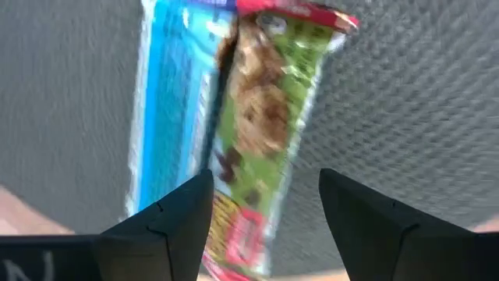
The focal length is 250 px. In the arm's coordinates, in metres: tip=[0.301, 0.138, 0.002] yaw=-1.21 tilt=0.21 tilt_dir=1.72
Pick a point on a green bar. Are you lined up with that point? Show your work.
Green bar: pixel (268, 148)
Going straight down, the gripper lands at: (272, 183)
Error right in the image: about -0.001 m
Error up in the image: about 0.019 m
Image right, in the arm's axes = (cos(yaw), sin(yaw)) = (cos(-1.21), sin(-1.21)) = (0.353, -0.936)
Image up, in the arm's axes = (-sin(yaw), cos(yaw)) = (0.936, 0.353)
Move = error right * image right + error up * image up = -0.001 * (0.353, -0.936) + 0.019 * (0.936, 0.353) = (0.017, 0.008) m
New position = tip + move = (0.301, 0.138) + (0.017, 0.008) = (0.318, 0.146) m
Length of the move = sqrt(0.017^2 + 0.008^2) = 0.019 m
Lined up (within 0.02 m)? 0.019 < 0.02, so yes
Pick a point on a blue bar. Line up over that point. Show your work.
Blue bar: pixel (175, 109)
Going straight down, the gripper lands at: (272, 183)
Error right in the image: about -0.042 m
Error up in the image: about 0.031 m
Image right, in the arm's axes = (cos(yaw), sin(yaw)) = (cos(-1.21), sin(-1.21)) = (0.353, -0.936)
Image up, in the arm's axes = (-sin(yaw), cos(yaw)) = (0.936, 0.353)
Move = error right * image right + error up * image up = -0.042 * (0.353, -0.936) + 0.031 * (0.936, 0.353) = (0.014, 0.050) m
New position = tip + move = (0.301, 0.138) + (0.014, 0.050) = (0.315, 0.188) m
Length of the move = sqrt(0.014^2 + 0.050^2) = 0.052 m
Lined up before moving (within 0.02 m)? 0.052 >= 0.02, so no
